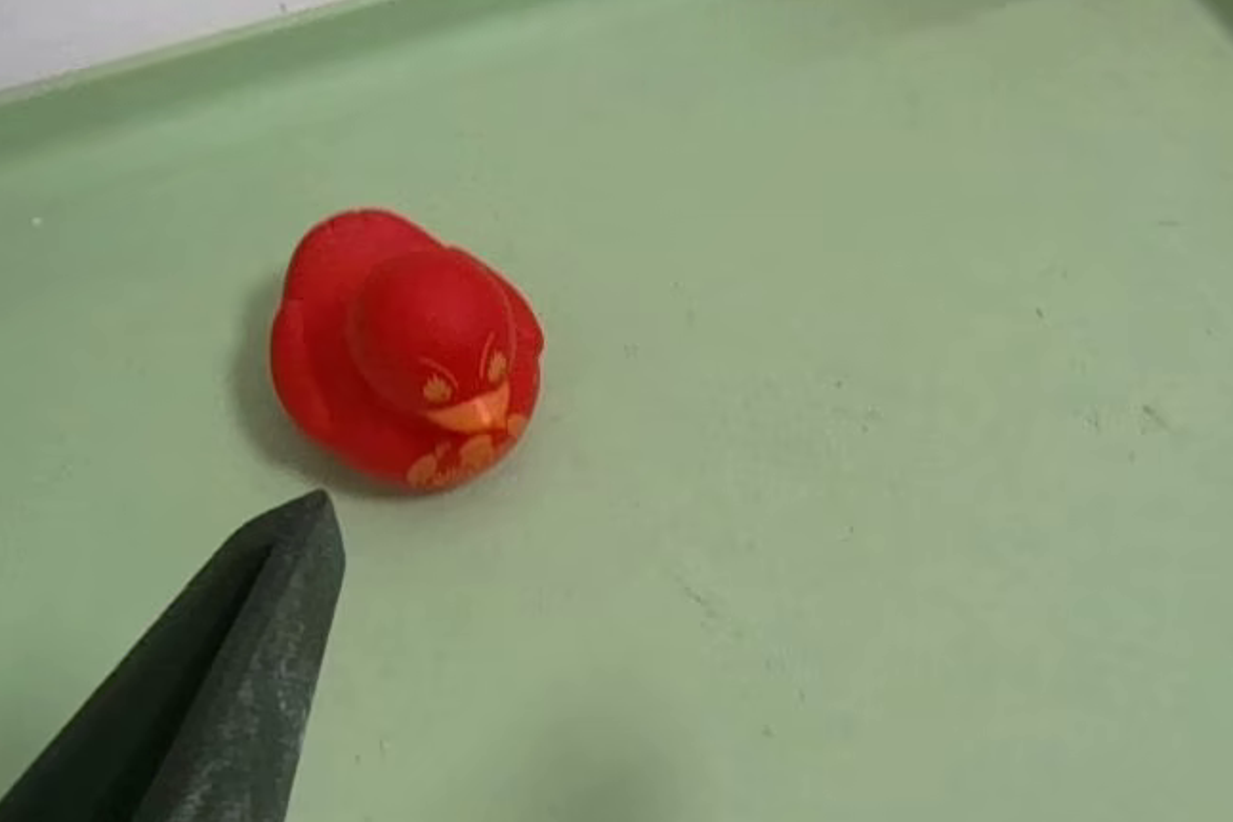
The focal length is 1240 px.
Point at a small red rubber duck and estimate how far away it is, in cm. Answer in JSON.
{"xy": [407, 340], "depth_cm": 18.8}
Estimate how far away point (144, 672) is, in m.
0.09
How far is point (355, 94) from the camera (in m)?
0.26
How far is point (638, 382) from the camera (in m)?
0.24
